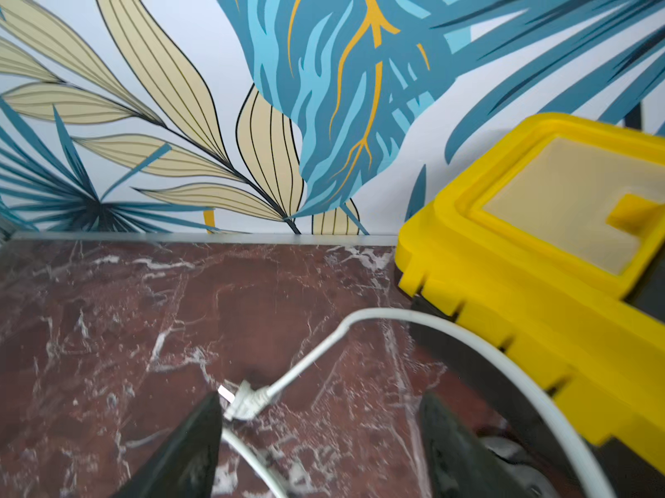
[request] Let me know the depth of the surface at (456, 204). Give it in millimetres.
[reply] 182
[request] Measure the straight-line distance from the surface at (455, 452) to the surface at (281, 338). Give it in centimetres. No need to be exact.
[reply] 29
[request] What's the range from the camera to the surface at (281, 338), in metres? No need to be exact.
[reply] 0.33
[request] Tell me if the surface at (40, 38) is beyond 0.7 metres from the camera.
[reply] Nope
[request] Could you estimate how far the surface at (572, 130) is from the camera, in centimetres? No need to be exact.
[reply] 21
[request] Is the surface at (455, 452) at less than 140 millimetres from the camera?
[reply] Yep
